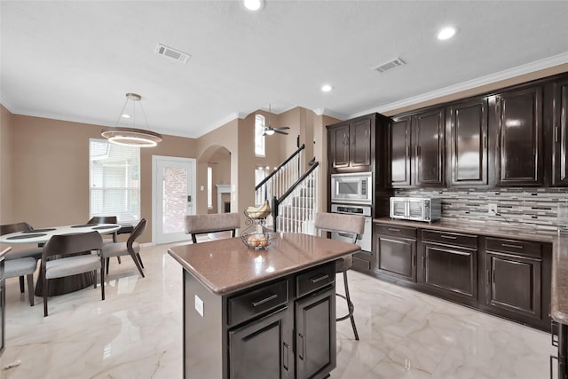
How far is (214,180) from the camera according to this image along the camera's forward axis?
9.48 m

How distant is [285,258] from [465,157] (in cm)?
284

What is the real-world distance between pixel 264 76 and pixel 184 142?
3921 millimetres

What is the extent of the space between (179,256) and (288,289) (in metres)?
0.72

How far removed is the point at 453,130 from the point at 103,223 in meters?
5.68

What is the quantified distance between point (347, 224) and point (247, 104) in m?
2.79

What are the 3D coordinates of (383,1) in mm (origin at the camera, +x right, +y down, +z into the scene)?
(748, -1409, 1820)

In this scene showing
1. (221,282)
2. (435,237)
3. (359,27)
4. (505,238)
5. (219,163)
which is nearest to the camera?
(221,282)

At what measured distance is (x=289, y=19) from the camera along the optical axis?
2.00m

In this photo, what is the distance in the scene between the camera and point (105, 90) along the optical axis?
3502mm

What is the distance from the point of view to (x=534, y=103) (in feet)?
8.45

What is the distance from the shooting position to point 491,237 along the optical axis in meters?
2.60

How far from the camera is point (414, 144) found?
3484 millimetres

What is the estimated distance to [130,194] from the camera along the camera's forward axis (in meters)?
5.53

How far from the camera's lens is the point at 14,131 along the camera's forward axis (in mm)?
4242

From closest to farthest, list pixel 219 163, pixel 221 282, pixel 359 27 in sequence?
pixel 221 282 < pixel 359 27 < pixel 219 163

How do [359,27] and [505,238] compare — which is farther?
[505,238]

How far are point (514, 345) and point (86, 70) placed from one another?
5.22 meters

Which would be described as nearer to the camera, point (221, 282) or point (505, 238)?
point (221, 282)

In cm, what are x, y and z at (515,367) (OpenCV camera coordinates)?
(178, 137, 187)

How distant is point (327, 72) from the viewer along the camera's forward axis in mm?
2916

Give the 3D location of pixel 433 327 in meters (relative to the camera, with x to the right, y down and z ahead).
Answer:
(1.48, 1.36, 2.41)

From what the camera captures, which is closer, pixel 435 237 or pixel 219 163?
pixel 435 237
